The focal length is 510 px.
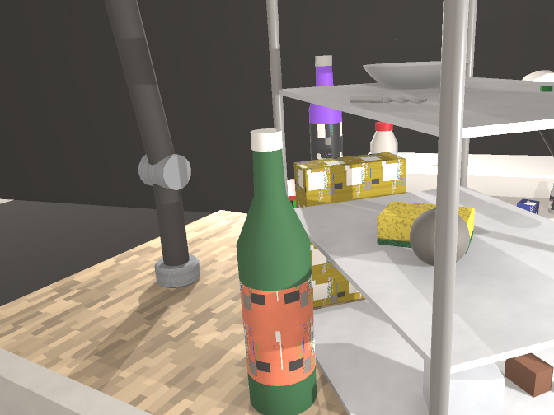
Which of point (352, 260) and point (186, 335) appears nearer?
point (352, 260)

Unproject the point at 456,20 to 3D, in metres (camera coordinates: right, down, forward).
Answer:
(0.095, -0.099, 0.262)

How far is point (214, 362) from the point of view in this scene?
2.128ft

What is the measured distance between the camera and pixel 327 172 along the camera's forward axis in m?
0.710

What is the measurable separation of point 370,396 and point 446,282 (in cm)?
29.5

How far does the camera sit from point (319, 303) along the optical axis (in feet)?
2.510

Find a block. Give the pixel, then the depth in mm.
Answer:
[529,374], 529 mm

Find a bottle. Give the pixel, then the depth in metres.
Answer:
(276, 289), 0.497 metres

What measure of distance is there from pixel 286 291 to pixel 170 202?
1.284ft

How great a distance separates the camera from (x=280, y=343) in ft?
1.689

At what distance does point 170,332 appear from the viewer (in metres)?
0.728

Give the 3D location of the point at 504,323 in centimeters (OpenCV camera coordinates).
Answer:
(17.5, 8.9, 38.0)

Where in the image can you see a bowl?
(407,74)

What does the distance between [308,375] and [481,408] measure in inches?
6.91

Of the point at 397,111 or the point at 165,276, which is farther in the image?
the point at 165,276

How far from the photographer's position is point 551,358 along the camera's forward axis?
1.939 ft

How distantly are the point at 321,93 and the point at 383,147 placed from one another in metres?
0.334

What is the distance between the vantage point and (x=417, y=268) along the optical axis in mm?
485

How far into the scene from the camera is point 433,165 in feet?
5.742

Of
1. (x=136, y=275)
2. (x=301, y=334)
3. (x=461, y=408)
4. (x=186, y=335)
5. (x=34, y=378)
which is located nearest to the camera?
(x=34, y=378)
